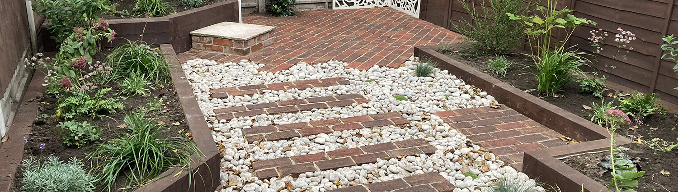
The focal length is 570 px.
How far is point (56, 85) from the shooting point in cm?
404

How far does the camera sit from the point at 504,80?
17.8 ft

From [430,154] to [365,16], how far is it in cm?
547

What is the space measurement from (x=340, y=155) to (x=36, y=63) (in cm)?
274

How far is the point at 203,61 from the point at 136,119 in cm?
288

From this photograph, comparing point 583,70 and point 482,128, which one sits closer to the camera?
point 482,128

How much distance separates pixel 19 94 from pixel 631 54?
204 inches

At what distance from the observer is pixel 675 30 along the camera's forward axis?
189 inches

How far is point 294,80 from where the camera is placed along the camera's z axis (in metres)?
5.83

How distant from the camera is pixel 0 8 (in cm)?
387

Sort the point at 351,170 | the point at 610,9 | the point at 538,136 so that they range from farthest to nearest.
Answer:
the point at 610,9
the point at 538,136
the point at 351,170

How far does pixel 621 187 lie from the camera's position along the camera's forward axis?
3.14m

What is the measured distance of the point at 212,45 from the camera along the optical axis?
6734mm

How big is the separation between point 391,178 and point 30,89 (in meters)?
2.81

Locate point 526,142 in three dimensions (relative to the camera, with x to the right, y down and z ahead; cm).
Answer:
(144, 36, 432)

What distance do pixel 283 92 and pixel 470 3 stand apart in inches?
145

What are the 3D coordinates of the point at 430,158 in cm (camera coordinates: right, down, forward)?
(65, 44, 399)

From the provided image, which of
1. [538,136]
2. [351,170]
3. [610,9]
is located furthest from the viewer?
[610,9]

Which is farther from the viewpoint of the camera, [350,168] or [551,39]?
[551,39]

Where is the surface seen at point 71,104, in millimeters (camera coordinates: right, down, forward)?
(-1829, 57, 3859)

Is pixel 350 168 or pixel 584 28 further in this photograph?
pixel 584 28

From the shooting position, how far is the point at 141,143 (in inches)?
126

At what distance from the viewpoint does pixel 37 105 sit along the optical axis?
399 cm
